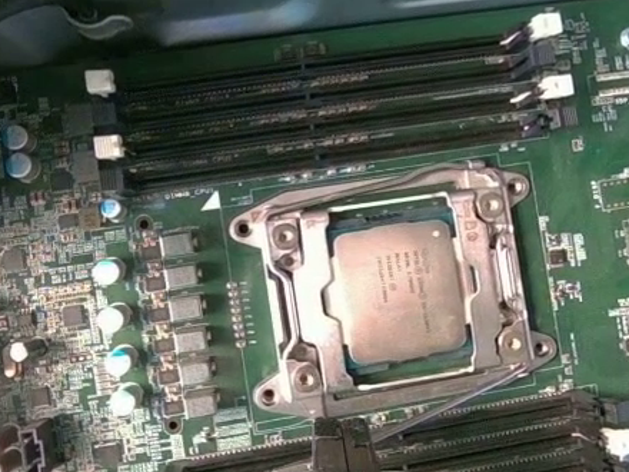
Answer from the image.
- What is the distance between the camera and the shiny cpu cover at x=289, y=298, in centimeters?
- I'd say 18.3 centimeters.
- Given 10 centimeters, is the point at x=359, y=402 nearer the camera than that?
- nope
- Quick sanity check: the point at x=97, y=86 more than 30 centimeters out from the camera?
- nope
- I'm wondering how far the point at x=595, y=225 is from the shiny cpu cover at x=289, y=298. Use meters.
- Around 0.109 meters, point to point.
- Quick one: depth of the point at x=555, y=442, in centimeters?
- Close to 18.9 centimeters.
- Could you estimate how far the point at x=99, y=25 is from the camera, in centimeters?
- Its depth is about 16.2 centimeters.
